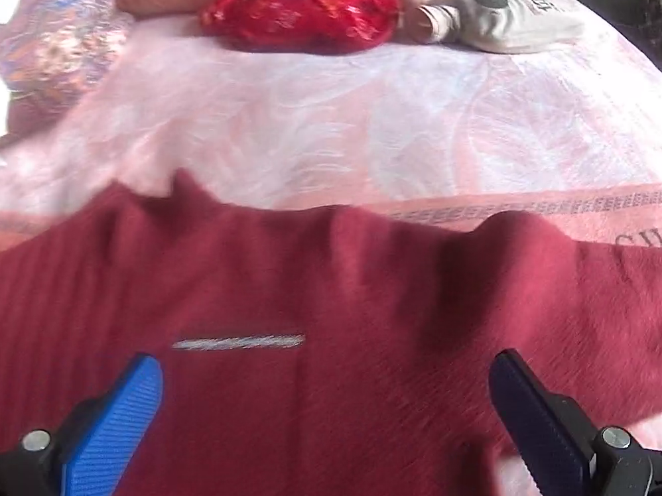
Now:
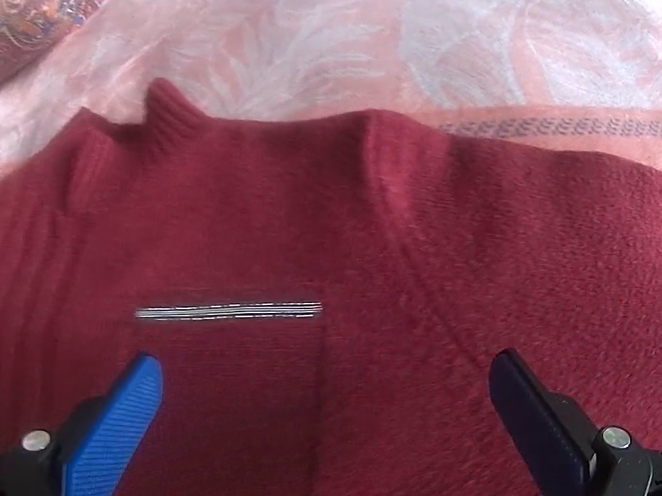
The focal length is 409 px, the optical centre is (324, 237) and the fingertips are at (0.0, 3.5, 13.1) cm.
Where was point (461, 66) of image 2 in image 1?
[412, 163]
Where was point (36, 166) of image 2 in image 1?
[78, 224]
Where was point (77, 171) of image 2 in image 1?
[115, 234]
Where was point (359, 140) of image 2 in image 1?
[329, 227]
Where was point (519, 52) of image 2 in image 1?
[460, 148]
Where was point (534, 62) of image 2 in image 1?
[471, 156]
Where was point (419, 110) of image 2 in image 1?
[376, 201]
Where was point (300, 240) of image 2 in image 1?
[288, 296]
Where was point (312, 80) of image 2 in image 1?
[297, 172]
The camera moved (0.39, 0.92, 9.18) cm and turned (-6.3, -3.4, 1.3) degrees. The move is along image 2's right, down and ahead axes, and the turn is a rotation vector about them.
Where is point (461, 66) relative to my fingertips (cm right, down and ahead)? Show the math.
In image 1: (412, 163)
Lens distortion: too large to triangulate
Depth by eye ≈ 25.0 cm
Right of the camera ≈ 9.3 cm
Down from the camera ≈ -11.6 cm
Offset = (right, down, depth) − fingertips = (9.3, -11.6, 25.0) − (0.0, 3.5, 13.1) = (9.3, -15.1, 11.9) cm
Would the fingertips close on that exact spot? no
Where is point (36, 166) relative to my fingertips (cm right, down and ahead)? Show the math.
In image 1: (78, 224)
Lens distortion: too large to triangulate
Depth by eye ≈ 24.9 cm
Right of the camera ≈ -21.6 cm
Down from the camera ≈ -5.3 cm
Offset = (right, down, depth) − fingertips = (-21.6, -5.3, 24.9) − (0.0, 3.5, 13.1) = (-21.6, -8.8, 11.8) cm
Would the fingertips close on that exact spot? no
